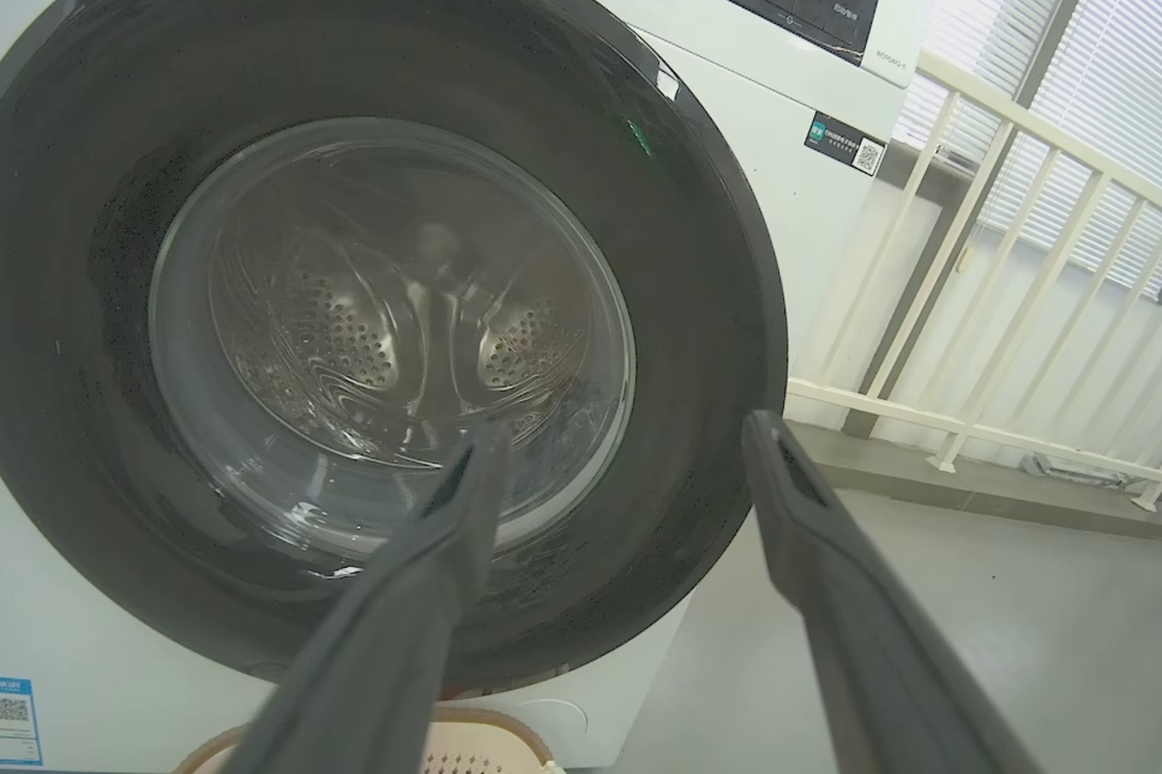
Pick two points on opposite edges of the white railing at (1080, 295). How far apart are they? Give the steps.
Physical size ≈ 91.8 cm
Edges: (1005, 447), (1140, 176)
Size in pixels = √((1140 - 1005)² + (447 - 176)²) = 303 px
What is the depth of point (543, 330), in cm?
43.9
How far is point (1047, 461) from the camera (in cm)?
213.1
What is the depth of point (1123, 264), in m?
1.830
